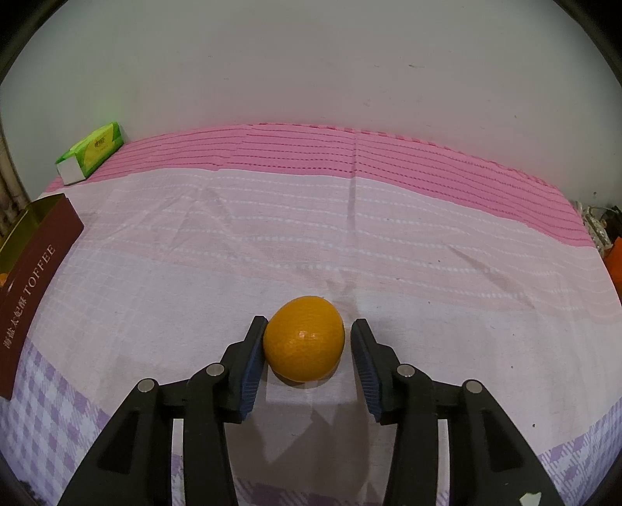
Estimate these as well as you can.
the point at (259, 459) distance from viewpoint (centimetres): 8.0
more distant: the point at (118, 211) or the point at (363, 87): point at (363, 87)
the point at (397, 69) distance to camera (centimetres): 22.9
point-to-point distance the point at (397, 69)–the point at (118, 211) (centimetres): 38.9
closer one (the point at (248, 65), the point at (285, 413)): point at (285, 413)
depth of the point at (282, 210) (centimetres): 18.7
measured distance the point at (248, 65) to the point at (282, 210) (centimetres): 25.8
